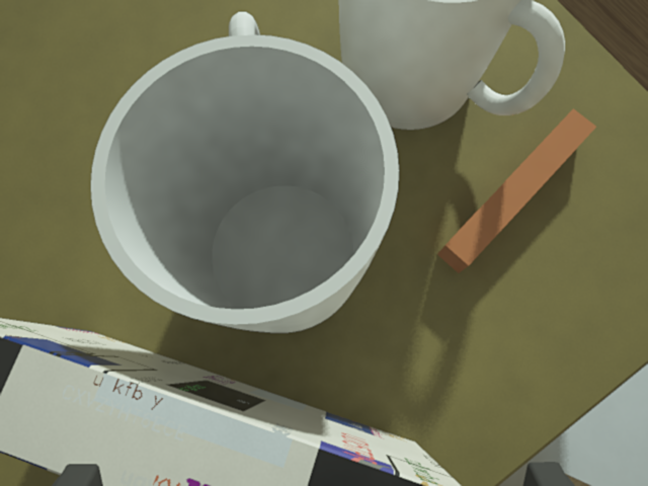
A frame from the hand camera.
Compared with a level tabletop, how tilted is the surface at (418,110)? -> 87 degrees
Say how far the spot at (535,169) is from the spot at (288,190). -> 130 mm
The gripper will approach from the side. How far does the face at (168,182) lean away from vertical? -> 2 degrees
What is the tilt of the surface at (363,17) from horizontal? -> 90 degrees
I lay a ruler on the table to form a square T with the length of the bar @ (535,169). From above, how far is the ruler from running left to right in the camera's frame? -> 49 degrees
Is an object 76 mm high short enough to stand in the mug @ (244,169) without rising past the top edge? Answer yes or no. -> yes
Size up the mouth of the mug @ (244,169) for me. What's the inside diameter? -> 86 mm
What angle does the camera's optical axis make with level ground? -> 76 degrees
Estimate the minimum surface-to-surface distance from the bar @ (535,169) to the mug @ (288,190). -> 39 mm
